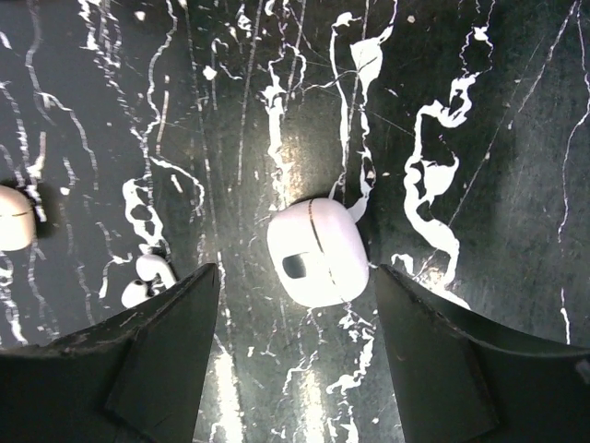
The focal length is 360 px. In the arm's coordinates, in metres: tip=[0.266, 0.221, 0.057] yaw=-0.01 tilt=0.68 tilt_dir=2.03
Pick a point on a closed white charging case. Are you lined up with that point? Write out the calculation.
Closed white charging case: pixel (318, 251)
Where the gripper would land if lowered vertically: (311, 254)
Gap right in the picture ≈ 0.004 m
Gap up in the picture ≈ 0.002 m
Picture right, in the arm's axes = (cos(yaw), sin(yaw)) = (cos(-0.01), sin(-0.01)) = (1.000, -0.010)
Picture up, in the arm's axes = (-sin(yaw), cos(yaw)) = (0.010, 1.000)
Move = gap right * picture right + gap up * picture up = 0.004 * (1.000, -0.010) + 0.002 * (0.010, 1.000) = (0.004, 0.002) m
New position = tip + move = (0.266, 0.221) + (0.004, 0.002) = (0.270, 0.223) m
Length of the move = sqrt(0.004^2 + 0.002^2) = 0.004 m
Lined up (within 0.02 m)? 0.004 < 0.02, so yes
